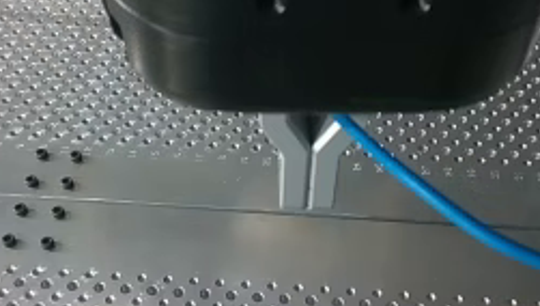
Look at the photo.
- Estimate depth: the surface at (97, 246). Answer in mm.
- about 513 millimetres
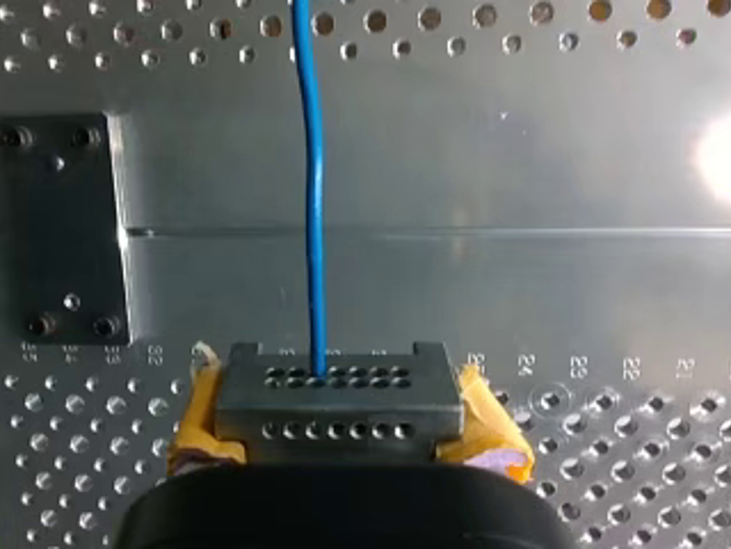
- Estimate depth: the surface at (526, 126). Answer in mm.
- about 265 millimetres
